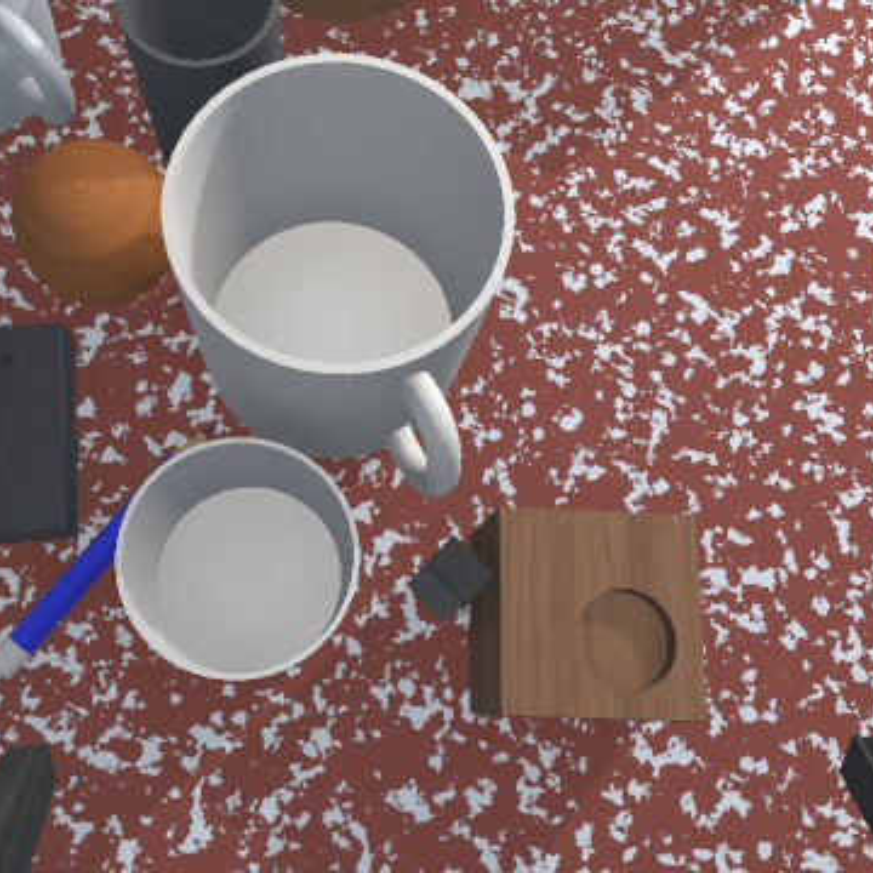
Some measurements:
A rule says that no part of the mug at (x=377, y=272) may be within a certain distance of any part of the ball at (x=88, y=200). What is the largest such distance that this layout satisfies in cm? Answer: 1
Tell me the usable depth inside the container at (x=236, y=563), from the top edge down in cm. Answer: 5
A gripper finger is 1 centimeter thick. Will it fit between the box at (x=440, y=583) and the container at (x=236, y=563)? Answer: Yes
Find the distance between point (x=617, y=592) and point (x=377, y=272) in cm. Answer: 15
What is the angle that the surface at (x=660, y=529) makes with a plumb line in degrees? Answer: 90
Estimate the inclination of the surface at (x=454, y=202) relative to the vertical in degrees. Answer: 0
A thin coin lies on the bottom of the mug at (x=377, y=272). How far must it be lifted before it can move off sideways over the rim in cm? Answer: 10
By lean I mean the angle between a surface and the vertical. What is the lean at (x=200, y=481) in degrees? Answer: 3
